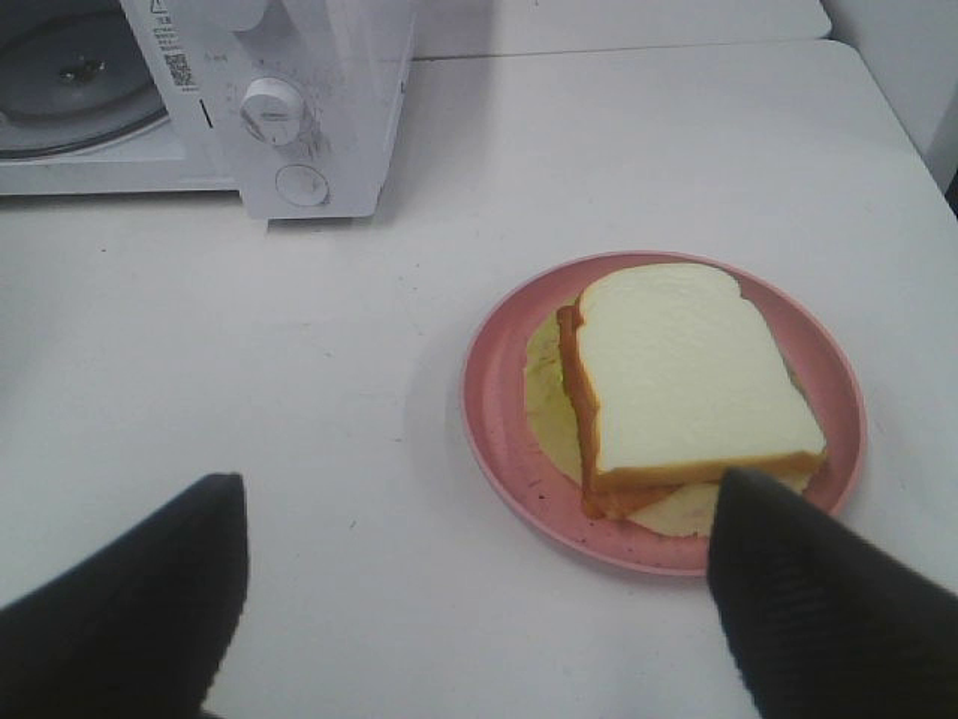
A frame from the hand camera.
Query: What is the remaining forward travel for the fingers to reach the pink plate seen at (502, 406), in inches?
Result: 11.1
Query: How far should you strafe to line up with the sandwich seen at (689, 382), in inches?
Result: right 4.3
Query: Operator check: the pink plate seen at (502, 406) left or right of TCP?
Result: right
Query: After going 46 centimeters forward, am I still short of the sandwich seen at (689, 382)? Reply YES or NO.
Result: NO
